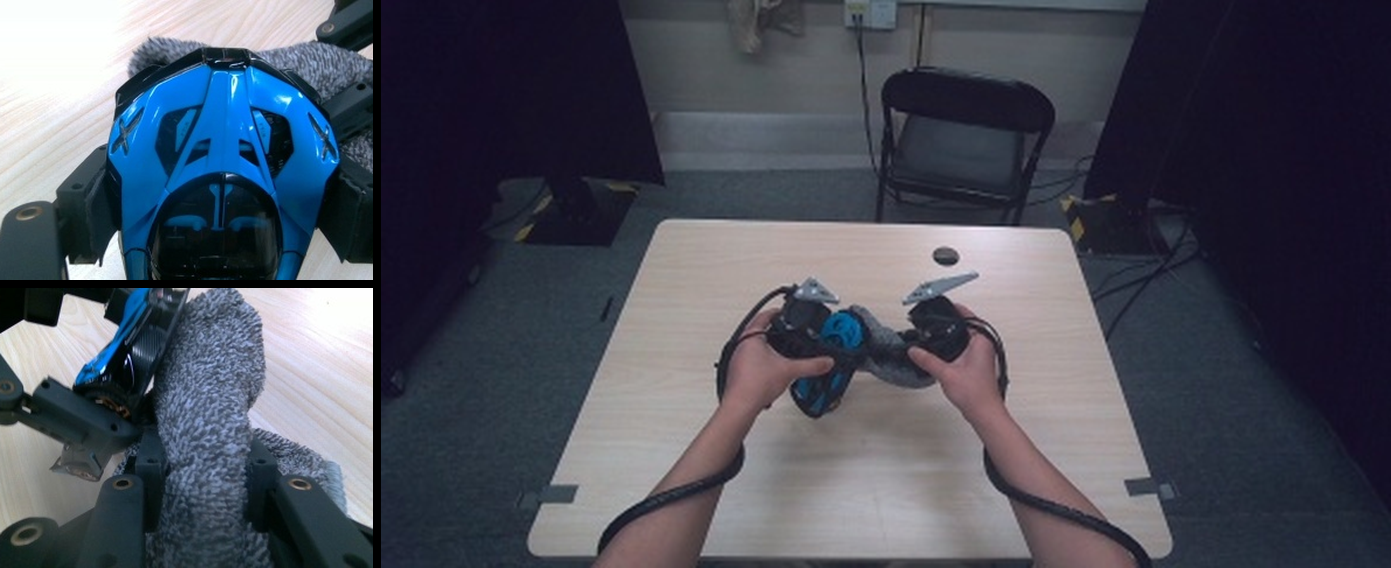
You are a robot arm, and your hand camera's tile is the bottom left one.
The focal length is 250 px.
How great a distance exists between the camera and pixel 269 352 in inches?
10.11

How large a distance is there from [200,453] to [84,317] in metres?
0.369

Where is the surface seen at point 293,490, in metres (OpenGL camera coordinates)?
(0.029, -0.017, -0.069)

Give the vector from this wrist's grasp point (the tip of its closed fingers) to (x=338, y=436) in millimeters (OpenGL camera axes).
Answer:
(114, 0, -87)

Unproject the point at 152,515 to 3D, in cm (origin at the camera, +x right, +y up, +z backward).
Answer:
(-1.1, -2.7, -7.7)

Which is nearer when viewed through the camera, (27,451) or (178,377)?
(178,377)

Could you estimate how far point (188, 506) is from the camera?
0.238 feet

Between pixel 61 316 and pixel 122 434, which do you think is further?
pixel 61 316

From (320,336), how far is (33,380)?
336 mm

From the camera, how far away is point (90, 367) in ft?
0.279

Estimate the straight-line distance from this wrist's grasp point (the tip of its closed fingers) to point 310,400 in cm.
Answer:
15.2

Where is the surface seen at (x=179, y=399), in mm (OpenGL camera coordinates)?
(-2, 9, -81)

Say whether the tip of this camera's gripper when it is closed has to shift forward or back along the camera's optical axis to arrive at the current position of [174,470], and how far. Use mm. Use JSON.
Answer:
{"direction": "back", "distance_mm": 36}

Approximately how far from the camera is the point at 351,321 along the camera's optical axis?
25.6 cm

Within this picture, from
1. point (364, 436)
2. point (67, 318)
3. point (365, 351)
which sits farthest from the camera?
point (67, 318)

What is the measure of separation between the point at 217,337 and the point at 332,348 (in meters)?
0.207

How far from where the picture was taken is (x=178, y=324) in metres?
0.090

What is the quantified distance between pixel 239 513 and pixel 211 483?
1.2cm

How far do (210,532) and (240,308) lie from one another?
0.245ft

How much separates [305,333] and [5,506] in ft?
1.103

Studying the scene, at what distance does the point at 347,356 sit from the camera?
236mm

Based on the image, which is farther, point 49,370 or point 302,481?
point 49,370

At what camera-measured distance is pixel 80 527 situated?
0.199 feet

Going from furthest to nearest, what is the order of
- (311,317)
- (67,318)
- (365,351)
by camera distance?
(67,318)
(311,317)
(365,351)

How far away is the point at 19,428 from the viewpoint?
0.900ft

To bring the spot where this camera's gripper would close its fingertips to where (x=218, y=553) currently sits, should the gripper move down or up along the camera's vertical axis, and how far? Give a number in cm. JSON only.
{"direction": "down", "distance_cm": 2.9}

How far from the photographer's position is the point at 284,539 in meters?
0.067
